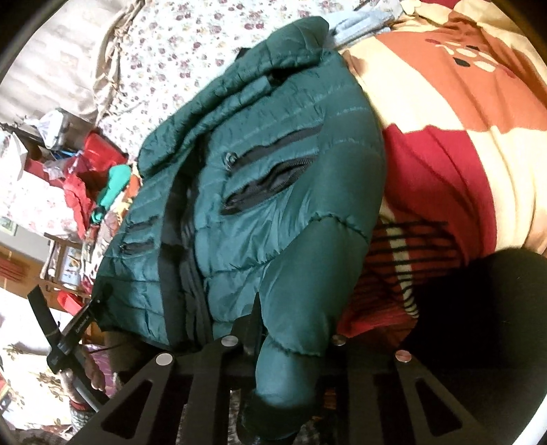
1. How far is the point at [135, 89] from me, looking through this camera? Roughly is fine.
57 centimetres.
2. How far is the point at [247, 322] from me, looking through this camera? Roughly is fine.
9 centimetres.
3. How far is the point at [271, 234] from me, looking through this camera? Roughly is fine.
15 centimetres.
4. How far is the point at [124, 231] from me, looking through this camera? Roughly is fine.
36 centimetres.
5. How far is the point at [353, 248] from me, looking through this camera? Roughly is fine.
8 centimetres.
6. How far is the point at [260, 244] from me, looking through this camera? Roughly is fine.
16 centimetres.
